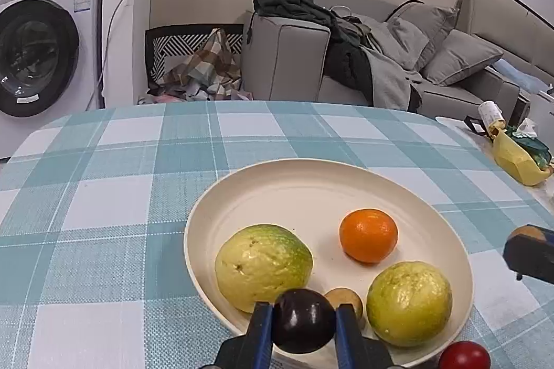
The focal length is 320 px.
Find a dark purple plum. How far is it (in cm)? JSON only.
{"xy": [302, 332], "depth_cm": 11.4}
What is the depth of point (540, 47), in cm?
196.5
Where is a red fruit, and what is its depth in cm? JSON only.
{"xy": [464, 363], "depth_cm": 14.9}
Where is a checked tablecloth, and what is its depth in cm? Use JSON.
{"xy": [102, 240], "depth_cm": 20.4}
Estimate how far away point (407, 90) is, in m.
1.156
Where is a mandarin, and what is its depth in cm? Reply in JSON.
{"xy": [368, 236], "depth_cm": 21.0}
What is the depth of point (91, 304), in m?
0.164
